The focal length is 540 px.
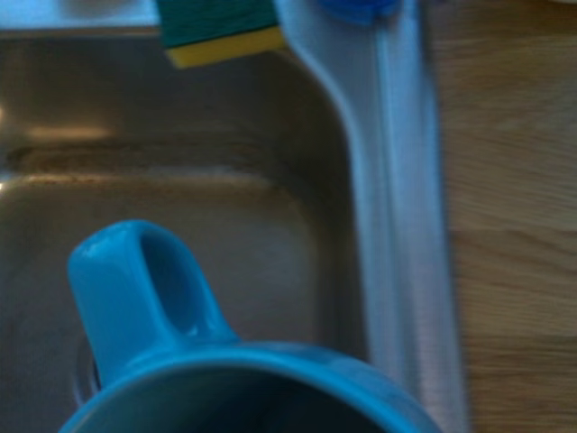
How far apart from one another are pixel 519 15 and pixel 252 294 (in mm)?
205

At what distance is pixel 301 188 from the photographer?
28.3cm

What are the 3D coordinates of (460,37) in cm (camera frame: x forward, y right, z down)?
(29.1, 8.8, -9.7)

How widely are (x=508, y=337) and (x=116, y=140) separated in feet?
0.735

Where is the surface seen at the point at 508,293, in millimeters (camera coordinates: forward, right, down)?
(265, 104, 36)

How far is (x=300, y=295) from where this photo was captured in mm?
273

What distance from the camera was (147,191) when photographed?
290 millimetres

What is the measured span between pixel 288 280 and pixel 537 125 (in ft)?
0.491

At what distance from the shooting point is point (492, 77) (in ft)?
0.938

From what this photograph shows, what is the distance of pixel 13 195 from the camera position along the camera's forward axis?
0.974 ft

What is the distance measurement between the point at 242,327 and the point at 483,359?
118 millimetres

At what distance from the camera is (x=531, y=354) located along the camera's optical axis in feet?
0.849

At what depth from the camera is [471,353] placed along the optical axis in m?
0.261

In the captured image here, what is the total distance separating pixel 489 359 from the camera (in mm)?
260

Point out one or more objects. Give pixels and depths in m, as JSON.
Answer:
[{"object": "steel basin", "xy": [179, 195], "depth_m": 0.289}]
